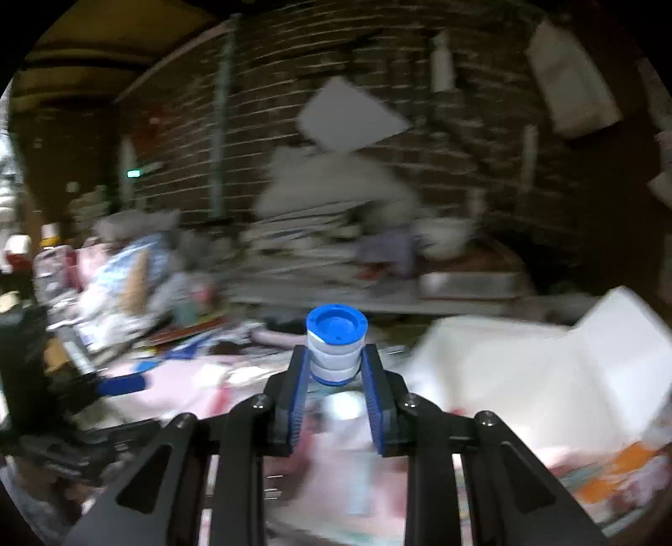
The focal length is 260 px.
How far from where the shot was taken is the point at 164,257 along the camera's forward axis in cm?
40.1

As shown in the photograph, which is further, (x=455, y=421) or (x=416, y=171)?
(x=416, y=171)

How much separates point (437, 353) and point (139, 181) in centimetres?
145.7

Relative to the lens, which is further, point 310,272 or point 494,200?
point 494,200

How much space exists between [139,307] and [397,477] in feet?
1.439

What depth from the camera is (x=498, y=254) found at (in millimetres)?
395

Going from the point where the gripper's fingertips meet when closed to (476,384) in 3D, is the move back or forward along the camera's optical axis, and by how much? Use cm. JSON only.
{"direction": "forward", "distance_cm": 10.4}

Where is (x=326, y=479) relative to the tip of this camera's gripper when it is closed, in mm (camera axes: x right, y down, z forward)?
(-10, 159, 75)

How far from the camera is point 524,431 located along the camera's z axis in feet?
0.663

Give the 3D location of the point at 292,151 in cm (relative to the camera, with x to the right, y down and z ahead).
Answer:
(-12.0, -36.9, 64.0)

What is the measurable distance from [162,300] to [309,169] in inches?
16.75

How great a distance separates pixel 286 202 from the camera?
545 mm

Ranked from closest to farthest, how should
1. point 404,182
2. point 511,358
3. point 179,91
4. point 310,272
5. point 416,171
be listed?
point 511,358 → point 310,272 → point 404,182 → point 416,171 → point 179,91

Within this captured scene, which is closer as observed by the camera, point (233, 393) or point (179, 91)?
point (233, 393)

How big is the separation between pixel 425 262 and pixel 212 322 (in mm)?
401

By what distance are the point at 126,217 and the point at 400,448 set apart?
2.710ft

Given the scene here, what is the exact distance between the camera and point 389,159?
630 millimetres

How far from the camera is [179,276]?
1.297ft

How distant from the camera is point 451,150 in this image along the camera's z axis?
56.8 cm

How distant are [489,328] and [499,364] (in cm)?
4.5

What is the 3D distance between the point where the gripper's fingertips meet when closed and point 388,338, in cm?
30.5

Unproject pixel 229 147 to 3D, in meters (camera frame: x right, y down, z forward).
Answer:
(-0.372, -0.483, 0.761)

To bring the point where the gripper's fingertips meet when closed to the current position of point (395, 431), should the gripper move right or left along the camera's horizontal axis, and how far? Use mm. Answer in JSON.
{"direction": "right", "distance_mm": 19}

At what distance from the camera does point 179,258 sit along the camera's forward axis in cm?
42.7

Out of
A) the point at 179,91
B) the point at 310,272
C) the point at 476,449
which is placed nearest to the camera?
the point at 476,449

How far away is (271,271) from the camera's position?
47.0 centimetres

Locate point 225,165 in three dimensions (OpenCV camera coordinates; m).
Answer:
(-0.392, -0.424, 0.789)
